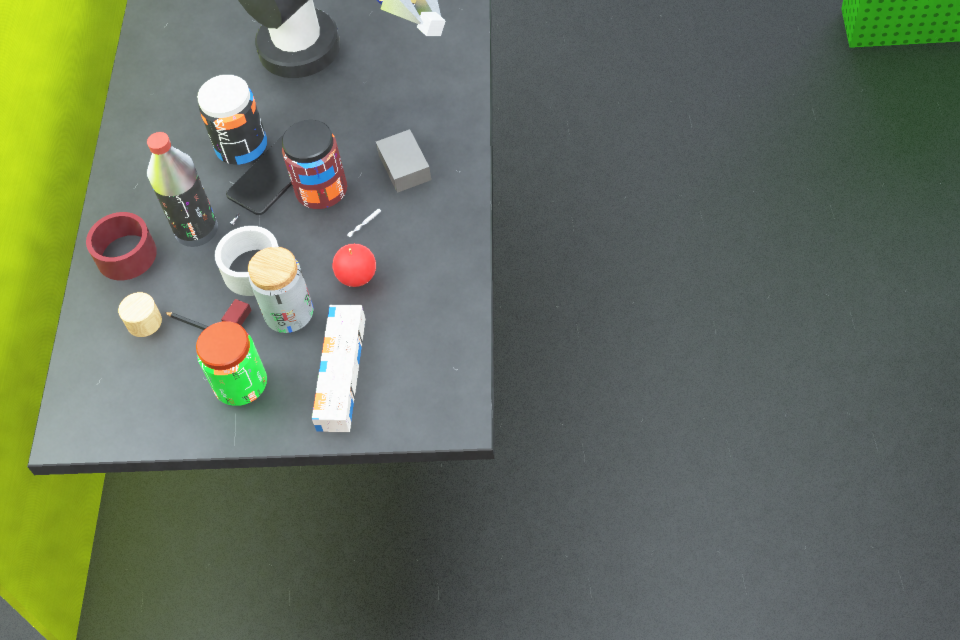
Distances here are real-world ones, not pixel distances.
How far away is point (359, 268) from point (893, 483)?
1.183 m

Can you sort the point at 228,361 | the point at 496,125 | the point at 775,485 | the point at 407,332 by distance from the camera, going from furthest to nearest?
the point at 496,125
the point at 775,485
the point at 407,332
the point at 228,361

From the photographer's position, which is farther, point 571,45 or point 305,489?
point 571,45

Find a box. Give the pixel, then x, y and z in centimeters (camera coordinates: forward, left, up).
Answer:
[339,369], at (176.5, 19.1, -6.7)

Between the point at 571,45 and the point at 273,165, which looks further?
the point at 571,45

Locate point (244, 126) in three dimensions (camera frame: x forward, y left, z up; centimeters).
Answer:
(196.2, 35.7, 29.3)

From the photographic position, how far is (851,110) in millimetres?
2942

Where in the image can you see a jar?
(280, 289)

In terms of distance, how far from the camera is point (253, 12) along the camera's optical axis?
2.042 metres

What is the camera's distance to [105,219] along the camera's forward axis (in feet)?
6.322

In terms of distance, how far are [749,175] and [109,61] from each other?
4.579 feet

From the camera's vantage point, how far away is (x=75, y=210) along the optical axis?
97.75 inches

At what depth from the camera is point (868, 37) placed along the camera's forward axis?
3015mm

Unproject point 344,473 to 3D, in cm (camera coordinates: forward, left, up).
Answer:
(253.9, 26.6, -30.1)

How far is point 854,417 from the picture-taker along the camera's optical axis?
8.261ft

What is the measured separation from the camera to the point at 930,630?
2279 millimetres

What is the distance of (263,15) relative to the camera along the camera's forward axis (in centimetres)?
202.8

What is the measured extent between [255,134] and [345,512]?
0.829 m

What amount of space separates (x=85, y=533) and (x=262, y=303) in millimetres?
917
